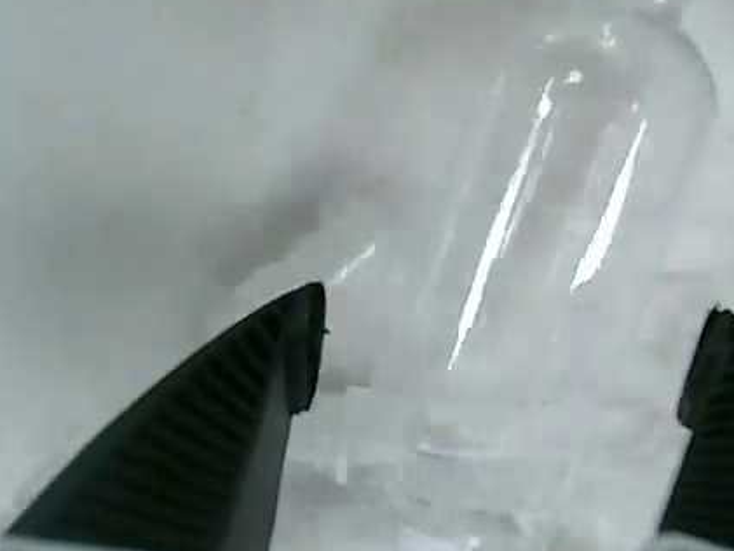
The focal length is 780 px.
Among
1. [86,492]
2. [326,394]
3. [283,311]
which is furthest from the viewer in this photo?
[326,394]

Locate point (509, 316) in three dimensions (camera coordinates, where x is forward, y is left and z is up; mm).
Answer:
(181, -33, -9)

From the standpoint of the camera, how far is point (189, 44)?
0.530ft

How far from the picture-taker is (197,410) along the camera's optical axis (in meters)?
0.106

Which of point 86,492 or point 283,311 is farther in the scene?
point 283,311

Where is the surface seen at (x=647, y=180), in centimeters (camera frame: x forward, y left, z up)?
(16.9, -6.1, 2.1)

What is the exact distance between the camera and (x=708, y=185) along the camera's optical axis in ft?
0.556

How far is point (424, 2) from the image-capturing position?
156 millimetres

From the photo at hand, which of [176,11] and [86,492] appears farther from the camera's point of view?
[176,11]

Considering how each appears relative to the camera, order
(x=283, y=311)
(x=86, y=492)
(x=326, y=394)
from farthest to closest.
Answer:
(x=326, y=394) > (x=283, y=311) > (x=86, y=492)

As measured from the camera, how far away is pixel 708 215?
172mm

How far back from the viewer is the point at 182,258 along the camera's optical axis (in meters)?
0.179

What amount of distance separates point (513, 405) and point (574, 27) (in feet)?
0.288

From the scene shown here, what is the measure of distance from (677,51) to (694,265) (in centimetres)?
4.8

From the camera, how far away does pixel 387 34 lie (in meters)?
0.159

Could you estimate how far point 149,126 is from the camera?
168mm

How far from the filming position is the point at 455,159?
0.168m

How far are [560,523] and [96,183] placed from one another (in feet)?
0.449

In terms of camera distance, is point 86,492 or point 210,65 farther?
point 210,65

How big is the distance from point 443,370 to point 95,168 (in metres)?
0.091

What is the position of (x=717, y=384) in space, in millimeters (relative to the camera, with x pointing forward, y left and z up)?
(109, -49, -15)

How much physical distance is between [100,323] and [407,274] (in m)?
0.072

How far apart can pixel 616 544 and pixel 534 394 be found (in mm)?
47
